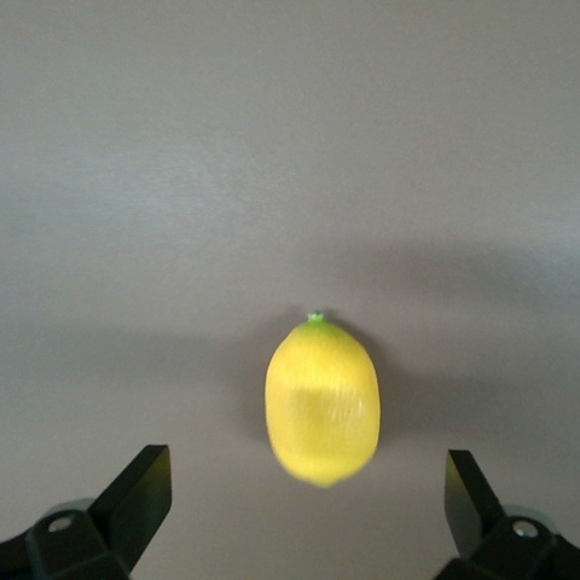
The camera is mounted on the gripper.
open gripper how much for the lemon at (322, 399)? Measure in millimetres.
Approx. 60 mm.

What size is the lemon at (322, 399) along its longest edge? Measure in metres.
Approx. 0.093 m.

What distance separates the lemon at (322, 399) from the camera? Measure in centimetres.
Approx. 23.3 cm.

